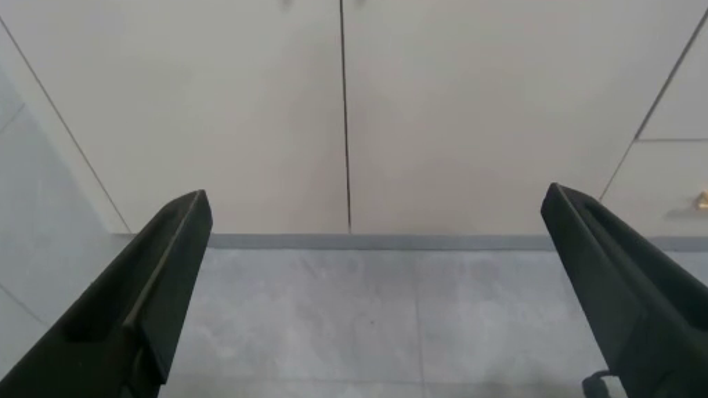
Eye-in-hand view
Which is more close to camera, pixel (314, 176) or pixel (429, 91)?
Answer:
pixel (429, 91)
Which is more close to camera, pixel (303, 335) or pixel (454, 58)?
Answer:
pixel (454, 58)
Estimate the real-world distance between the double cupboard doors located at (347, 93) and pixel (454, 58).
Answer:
13.6 cm
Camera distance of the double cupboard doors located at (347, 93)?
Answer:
58.3 cm
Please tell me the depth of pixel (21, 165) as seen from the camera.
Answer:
58.2 cm
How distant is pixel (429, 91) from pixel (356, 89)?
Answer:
9.3 cm
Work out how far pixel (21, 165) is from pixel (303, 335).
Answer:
47.4 cm
